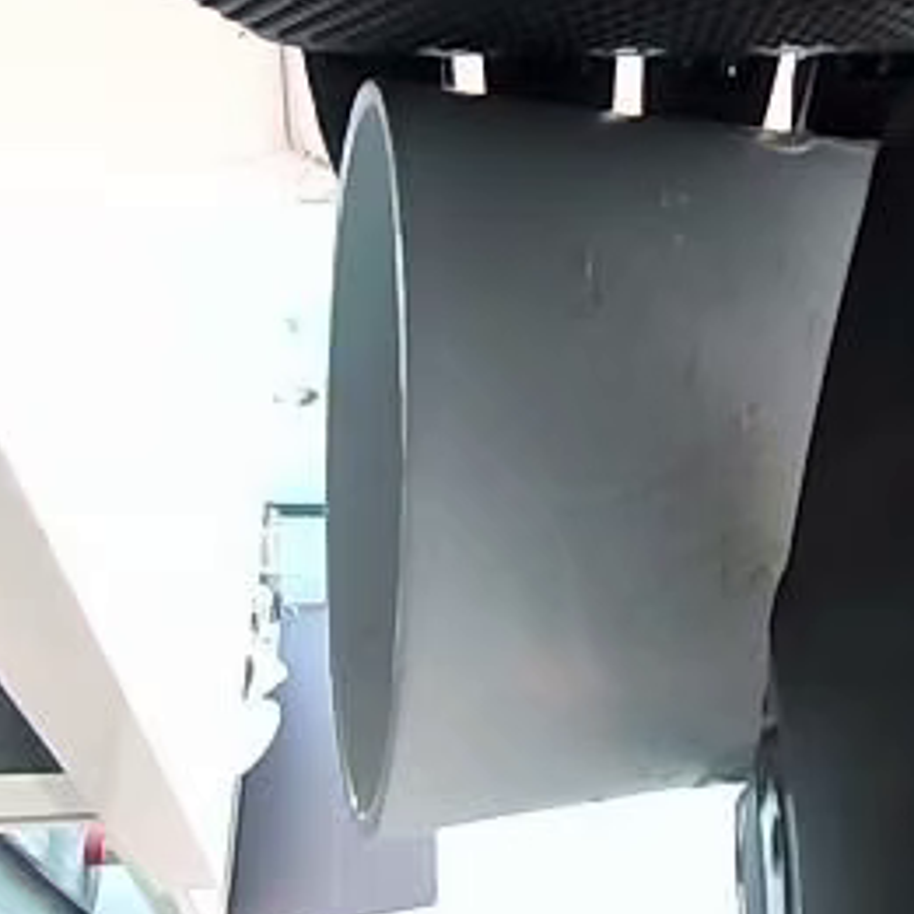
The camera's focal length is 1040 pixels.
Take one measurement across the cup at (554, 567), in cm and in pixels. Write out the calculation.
Real size ≈ 6.4 cm
Endpoints: (523, 811), (613, 119)
Size in the image = √((613 − 523)² + (811 − 119)²) = 698 px
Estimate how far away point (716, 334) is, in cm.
8.9
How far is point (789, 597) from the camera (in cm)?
7.3
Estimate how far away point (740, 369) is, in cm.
8.9
